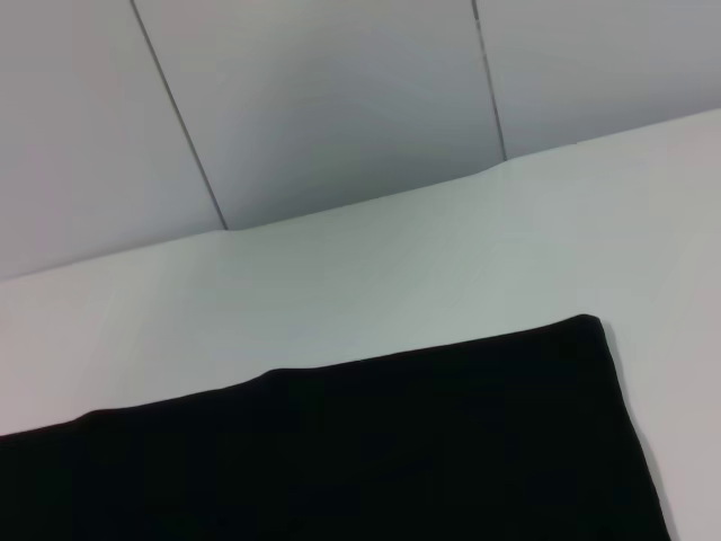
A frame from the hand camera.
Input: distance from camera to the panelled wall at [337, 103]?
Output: Around 85.2 centimeters
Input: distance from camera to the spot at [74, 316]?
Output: Around 79.1 centimeters
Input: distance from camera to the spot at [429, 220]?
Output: Around 73.9 centimeters
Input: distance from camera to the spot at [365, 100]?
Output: Around 85.0 centimeters
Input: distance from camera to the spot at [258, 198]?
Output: Around 91.1 centimeters
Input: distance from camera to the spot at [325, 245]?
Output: Around 75.9 centimeters
